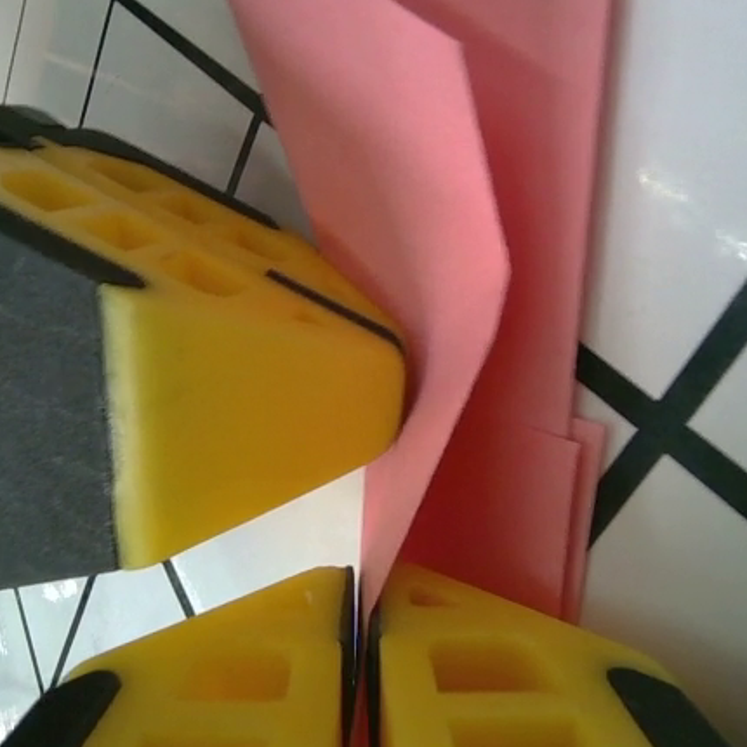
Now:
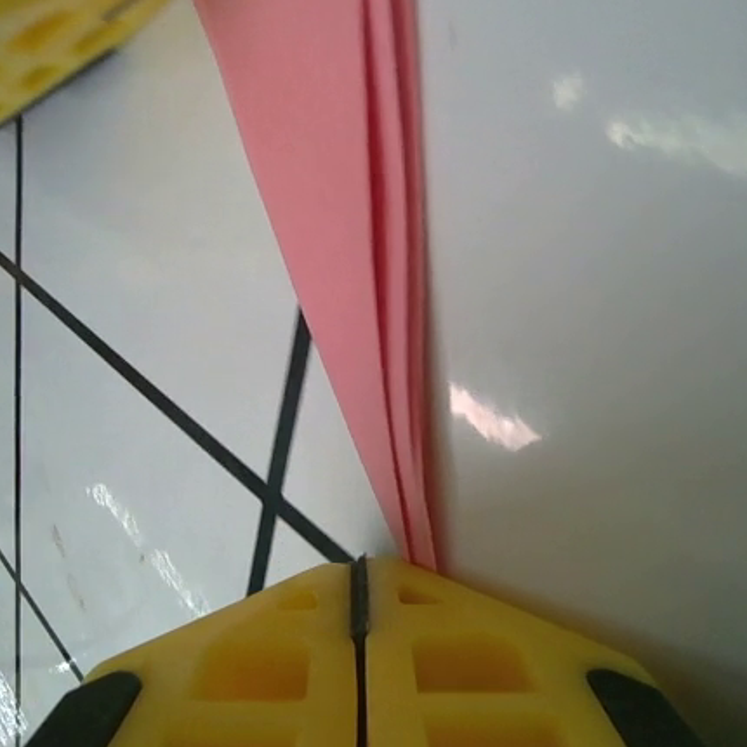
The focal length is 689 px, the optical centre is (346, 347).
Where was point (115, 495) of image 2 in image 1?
hidden
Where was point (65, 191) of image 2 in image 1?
hidden
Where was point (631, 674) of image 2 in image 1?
on the gripper
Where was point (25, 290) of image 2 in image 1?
hidden
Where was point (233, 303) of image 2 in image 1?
hidden
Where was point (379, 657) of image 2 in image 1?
on the gripper
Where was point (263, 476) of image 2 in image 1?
out of view
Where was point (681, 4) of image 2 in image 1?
out of view
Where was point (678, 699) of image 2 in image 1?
on the gripper
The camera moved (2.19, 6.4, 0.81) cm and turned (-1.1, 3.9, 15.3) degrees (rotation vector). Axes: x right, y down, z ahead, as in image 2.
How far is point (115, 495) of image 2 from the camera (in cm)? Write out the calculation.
In image 1: hidden, so can't triangulate
Depth by eye ≈ 15.0 cm
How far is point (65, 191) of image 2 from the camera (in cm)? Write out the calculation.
In image 1: hidden, so can't triangulate
Depth by eye ≈ 14.3 cm
